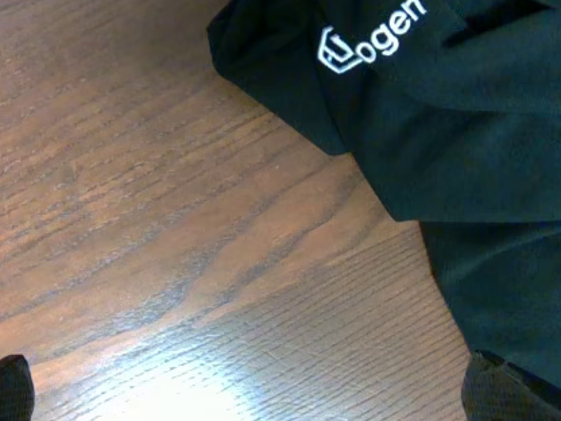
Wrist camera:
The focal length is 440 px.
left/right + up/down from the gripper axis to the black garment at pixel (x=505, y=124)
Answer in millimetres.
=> right 123mm; up 30mm
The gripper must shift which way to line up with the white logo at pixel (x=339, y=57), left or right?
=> right
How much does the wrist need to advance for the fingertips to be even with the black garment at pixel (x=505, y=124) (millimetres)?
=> 137mm
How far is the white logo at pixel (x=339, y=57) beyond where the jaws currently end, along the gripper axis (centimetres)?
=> 14.3cm
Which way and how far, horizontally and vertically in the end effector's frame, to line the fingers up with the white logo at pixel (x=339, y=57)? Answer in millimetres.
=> right 43mm; up 60mm
